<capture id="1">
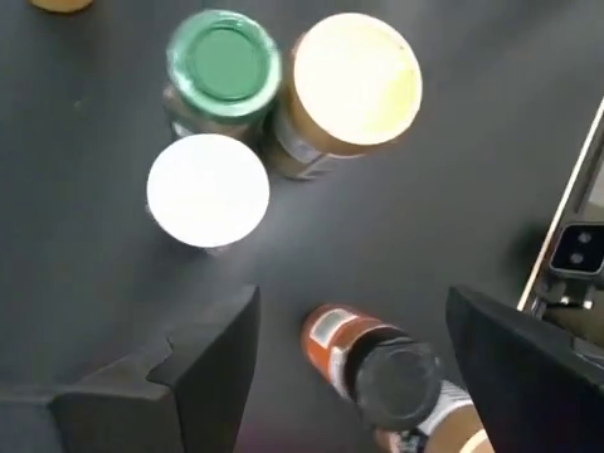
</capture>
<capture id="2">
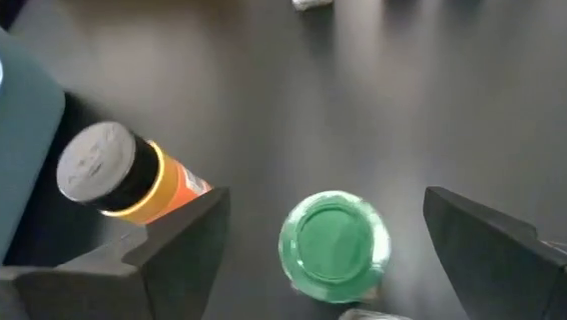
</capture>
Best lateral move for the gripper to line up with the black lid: left.
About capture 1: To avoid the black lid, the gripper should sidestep left.
